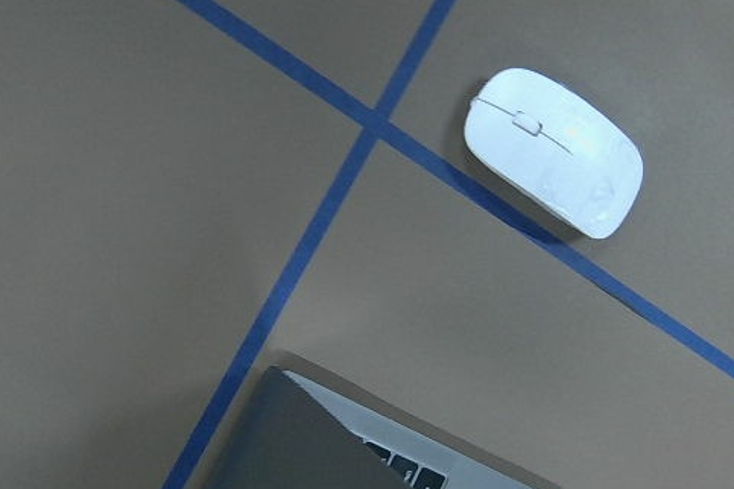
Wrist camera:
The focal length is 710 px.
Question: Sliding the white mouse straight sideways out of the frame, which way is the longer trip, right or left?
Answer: left

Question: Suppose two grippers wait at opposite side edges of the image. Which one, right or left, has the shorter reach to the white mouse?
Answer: right

